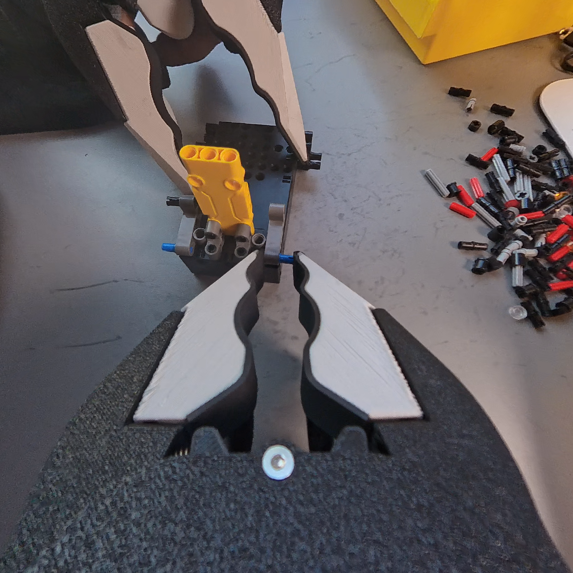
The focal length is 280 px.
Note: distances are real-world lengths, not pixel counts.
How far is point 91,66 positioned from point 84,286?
0.397 feet

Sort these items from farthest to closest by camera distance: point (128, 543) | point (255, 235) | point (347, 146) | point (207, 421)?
point (347, 146) → point (255, 235) → point (207, 421) → point (128, 543)

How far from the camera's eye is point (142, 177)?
0.204m

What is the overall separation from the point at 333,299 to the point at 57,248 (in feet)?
0.630

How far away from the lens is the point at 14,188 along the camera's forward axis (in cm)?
20.1

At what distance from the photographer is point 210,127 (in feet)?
0.631

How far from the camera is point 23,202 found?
0.644 feet

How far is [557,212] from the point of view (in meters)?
0.187

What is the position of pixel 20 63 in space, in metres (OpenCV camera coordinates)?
(-0.211, -0.177, 0.215)

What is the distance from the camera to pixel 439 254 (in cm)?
18.1

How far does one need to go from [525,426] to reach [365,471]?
0.151 m

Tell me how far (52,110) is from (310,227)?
217 mm

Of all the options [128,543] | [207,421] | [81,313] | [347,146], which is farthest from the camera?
[347,146]

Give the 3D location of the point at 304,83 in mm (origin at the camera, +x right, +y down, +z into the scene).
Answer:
(15, -173, 236)

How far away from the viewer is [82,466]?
5.4 cm

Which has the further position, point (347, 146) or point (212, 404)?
point (347, 146)

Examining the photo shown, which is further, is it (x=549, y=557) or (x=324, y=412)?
(x=324, y=412)

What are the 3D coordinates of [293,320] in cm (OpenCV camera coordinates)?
(0.4, 2.0, 16.8)

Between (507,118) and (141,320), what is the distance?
305 millimetres

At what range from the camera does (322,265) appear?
179 mm

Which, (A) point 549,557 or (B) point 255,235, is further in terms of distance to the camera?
(B) point 255,235

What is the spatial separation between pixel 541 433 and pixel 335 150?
21.1 cm

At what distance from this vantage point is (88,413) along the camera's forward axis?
2.50 inches
